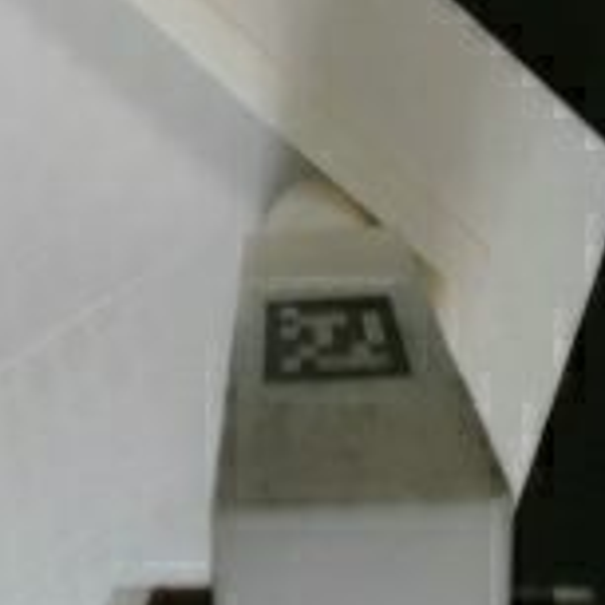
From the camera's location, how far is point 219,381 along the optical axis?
0.15m

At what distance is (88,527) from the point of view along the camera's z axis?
6.34 inches

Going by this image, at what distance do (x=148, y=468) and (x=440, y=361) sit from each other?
99mm

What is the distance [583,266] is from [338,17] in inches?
2.21

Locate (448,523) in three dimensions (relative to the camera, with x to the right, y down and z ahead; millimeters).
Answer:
(14, 12, 62)

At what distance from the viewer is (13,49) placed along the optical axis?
0.14 meters

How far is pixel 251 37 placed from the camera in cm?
11.8

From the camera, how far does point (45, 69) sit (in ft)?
0.47

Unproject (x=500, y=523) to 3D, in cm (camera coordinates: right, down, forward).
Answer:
(2.0, 1.3, 6.3)

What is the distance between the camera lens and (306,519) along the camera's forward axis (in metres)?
0.06

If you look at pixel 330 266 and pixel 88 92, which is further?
pixel 88 92

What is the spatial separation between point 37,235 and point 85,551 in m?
0.05

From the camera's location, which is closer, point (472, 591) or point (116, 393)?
point (472, 591)

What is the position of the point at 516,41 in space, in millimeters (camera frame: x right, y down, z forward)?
(49, -34, 144)

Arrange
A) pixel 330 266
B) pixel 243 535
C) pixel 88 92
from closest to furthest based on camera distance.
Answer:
1. pixel 243 535
2. pixel 330 266
3. pixel 88 92

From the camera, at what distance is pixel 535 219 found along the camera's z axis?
0.12 m

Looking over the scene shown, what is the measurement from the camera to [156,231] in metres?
0.15

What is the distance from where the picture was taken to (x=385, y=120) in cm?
12.0

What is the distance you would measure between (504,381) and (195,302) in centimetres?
7.2

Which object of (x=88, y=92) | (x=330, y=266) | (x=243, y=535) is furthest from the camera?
(x=88, y=92)

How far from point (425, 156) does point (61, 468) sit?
0.10 metres

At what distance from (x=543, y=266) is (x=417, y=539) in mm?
75

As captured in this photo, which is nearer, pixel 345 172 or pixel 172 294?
pixel 345 172
